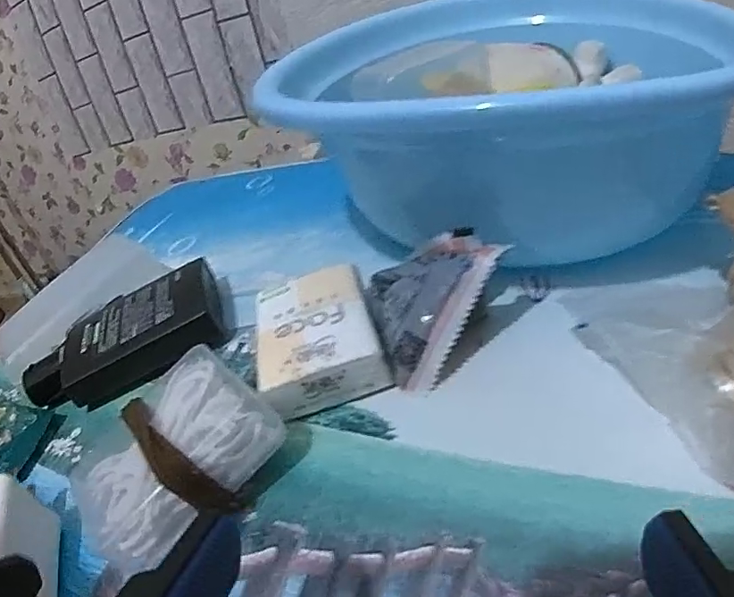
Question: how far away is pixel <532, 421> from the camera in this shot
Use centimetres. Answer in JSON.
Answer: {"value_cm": 17.4}

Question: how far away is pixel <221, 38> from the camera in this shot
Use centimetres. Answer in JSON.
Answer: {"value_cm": 83.4}

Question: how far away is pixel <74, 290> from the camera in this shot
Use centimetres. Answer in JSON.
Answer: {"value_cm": 29.6}

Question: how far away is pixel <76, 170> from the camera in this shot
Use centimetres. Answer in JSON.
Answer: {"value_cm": 115.6}

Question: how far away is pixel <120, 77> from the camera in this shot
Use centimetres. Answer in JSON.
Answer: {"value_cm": 94.1}

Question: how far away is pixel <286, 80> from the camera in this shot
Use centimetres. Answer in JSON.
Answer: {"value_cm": 26.6}

